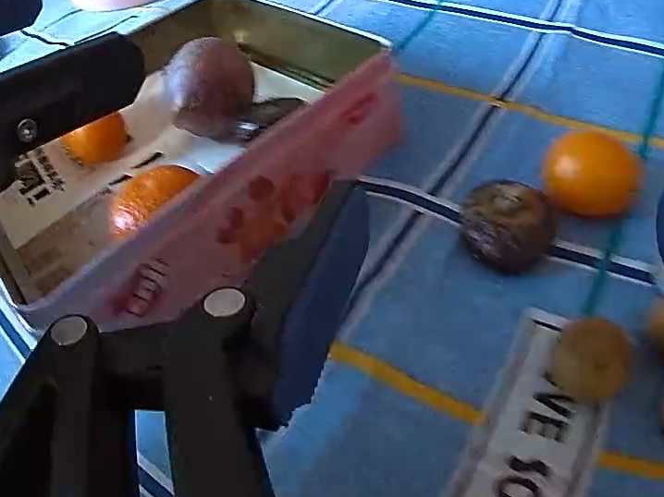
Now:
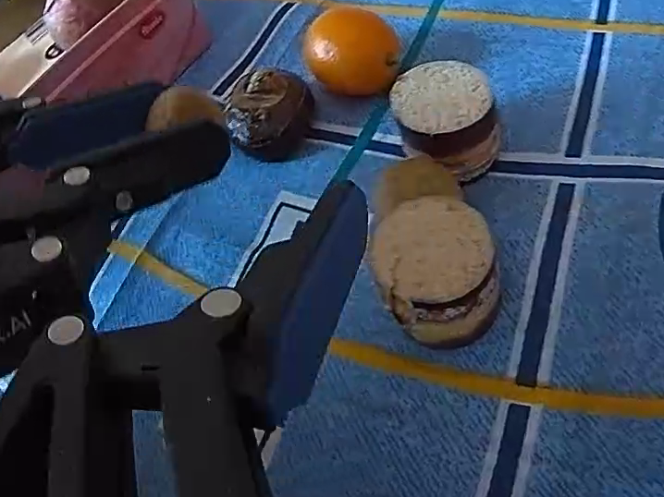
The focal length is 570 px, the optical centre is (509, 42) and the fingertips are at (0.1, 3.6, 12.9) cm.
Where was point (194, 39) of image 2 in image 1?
[394, 128]
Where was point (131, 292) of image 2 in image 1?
[371, 408]
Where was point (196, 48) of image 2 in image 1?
[393, 137]
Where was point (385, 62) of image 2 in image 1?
[628, 189]
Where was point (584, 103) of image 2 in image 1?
out of view
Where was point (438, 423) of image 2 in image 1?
out of view
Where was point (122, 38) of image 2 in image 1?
[333, 120]
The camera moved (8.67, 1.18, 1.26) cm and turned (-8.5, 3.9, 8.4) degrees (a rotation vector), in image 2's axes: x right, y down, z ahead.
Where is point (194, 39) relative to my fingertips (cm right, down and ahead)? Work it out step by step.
In image 1: (394, 128)
Lens distortion: too large to triangulate
Estimated depth ≈ 25.0 cm
Right of the camera ≈ -15.5 cm
Down from the camera ≈ -0.2 cm
Offset = (right, down, depth) - fingertips = (-15.5, -0.2, 25.0) - (0.1, 3.6, 12.9) = (-15.6, -3.8, 12.1) cm
If I closed now, would that point be between the fingertips? no
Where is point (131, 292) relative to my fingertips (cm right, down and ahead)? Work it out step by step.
In image 1: (371, 408)
Lens distortion: too large to triangulate
Estimated depth ≈ 14.5 cm
Right of the camera ≈ -12.6 cm
Down from the camera ≈ 8.3 cm
Offset = (right, down, depth) - fingertips = (-12.6, 8.3, 14.5) - (0.1, 3.6, 12.9) = (-12.7, 4.7, 1.6) cm
If I closed now, would that point be between the fingertips? no
